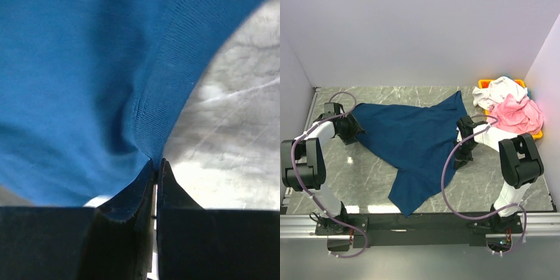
would 1 inch of forward travel leave the gripper short of the navy shirt @ column 156, row 107
No

